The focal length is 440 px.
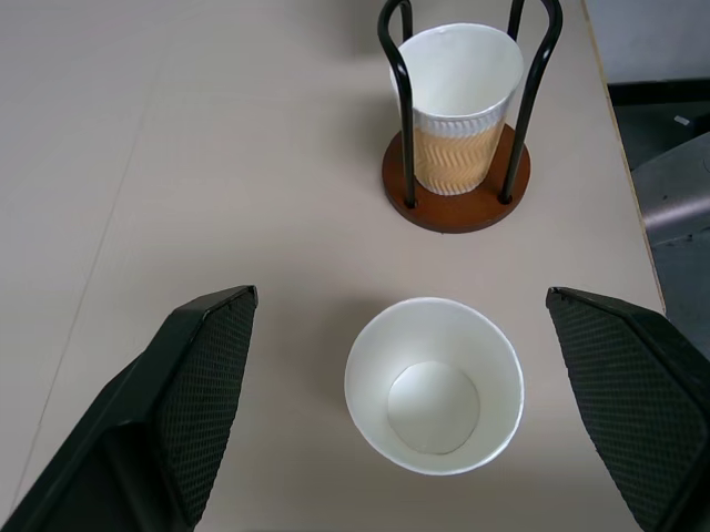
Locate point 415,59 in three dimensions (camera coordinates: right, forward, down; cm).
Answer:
(3.5, 25.8, -12.5)

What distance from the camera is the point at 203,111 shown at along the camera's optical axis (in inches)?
15.82

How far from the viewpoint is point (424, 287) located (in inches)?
11.86

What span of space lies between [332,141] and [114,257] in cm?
20.2

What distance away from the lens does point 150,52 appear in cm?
44.7

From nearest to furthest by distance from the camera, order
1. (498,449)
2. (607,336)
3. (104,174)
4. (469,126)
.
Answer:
(607,336), (498,449), (469,126), (104,174)

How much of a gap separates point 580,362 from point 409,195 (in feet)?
0.74

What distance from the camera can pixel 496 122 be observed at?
25.4cm

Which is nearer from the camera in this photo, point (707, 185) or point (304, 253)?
point (304, 253)

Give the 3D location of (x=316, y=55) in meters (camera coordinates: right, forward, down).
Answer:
(-0.036, 0.401, -0.198)

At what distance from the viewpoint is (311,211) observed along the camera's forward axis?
0.34 m

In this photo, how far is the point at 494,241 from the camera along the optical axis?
0.31 m

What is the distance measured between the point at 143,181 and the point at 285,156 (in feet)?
0.43

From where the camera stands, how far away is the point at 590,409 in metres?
0.09

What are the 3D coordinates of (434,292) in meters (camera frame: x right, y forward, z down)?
(0.053, 0.298, 0.016)

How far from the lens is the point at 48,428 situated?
1.004ft

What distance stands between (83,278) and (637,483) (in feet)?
1.27

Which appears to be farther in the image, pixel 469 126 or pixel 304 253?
pixel 304 253

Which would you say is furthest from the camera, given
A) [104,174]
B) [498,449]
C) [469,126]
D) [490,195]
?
[104,174]

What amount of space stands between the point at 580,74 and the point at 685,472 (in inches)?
14.46

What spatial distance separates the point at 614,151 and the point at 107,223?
0.41 metres

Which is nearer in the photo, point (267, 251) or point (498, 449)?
point (498, 449)

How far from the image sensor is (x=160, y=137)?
397 millimetres
